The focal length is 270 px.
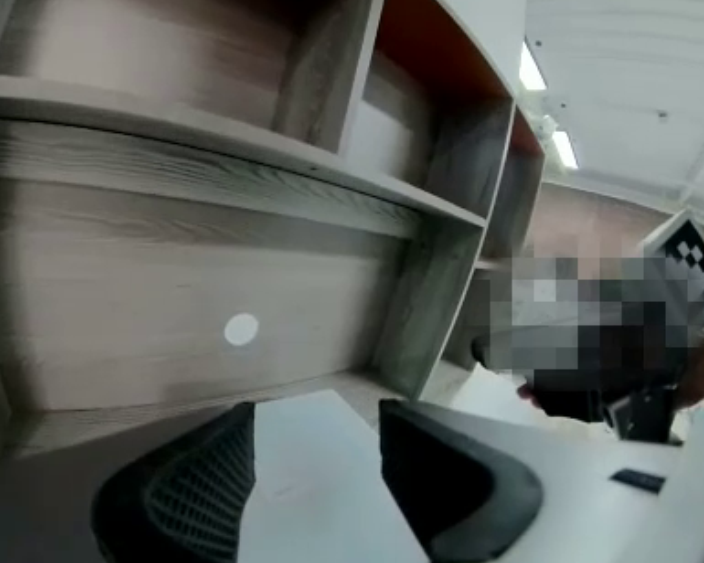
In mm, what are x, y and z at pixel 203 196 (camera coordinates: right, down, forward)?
(-151, -88, 251)

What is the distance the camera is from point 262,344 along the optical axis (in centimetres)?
38.9

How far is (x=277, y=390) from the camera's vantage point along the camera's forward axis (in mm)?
427

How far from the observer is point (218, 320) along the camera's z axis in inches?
12.93

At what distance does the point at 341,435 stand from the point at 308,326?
18.3cm

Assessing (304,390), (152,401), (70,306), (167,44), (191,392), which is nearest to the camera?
(167,44)

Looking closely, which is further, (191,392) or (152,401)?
(191,392)

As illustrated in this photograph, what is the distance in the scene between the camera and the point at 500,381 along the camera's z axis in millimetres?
674

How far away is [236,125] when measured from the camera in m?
0.146

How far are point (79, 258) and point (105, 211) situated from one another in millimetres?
56

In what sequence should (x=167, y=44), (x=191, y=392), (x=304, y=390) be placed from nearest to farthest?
(x=167, y=44)
(x=191, y=392)
(x=304, y=390)

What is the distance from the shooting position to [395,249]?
1.661ft

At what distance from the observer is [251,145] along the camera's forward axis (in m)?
0.164

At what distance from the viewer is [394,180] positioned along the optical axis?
0.251 m

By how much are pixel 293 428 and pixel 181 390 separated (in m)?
0.170

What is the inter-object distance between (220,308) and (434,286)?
353 millimetres

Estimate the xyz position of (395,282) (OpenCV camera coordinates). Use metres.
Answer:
(0.086, 0.002, 0.544)

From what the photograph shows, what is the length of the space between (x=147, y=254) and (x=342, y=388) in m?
0.385

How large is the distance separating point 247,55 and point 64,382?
435 millimetres

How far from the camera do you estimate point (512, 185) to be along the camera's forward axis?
2.014 ft

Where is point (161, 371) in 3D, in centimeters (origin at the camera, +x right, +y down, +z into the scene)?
(-24.0, 12.0, 29.6)

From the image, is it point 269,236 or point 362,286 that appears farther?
point 362,286

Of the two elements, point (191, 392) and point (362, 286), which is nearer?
point (191, 392)
